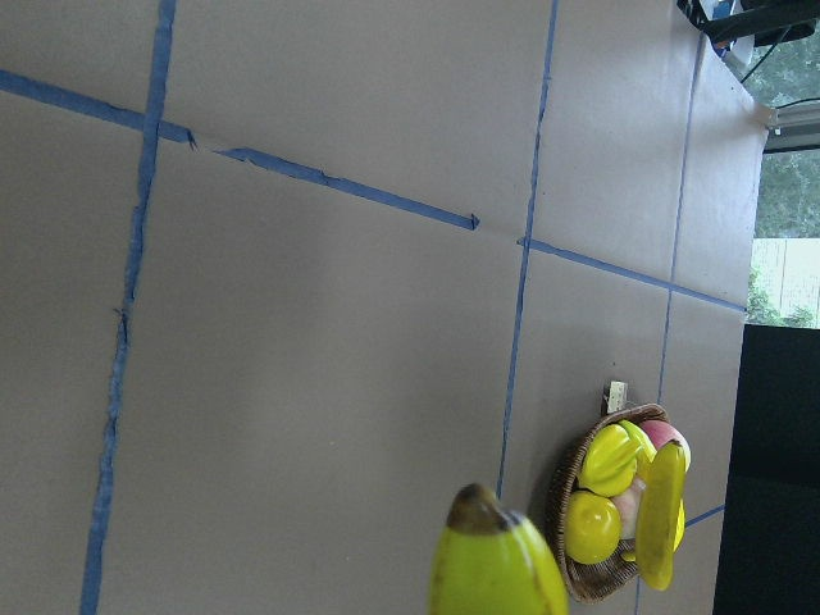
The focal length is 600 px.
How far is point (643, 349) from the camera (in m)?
0.859
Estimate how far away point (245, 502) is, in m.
0.406
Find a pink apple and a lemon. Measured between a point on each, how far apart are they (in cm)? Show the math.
Pink apple: pixel (661, 432), depth ≈ 77.4 cm
Lemon: pixel (593, 519), depth ≈ 64.6 cm
Difference in the image plane ≈ 14.5 cm
Depth difference = 77.4 − 64.6 = 12.8 cm
Straight-line distance = √(difference in the image plane² + depth difference²) = √(14.5² + 12.8²) = 19.3 cm
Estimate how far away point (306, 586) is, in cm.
44.9
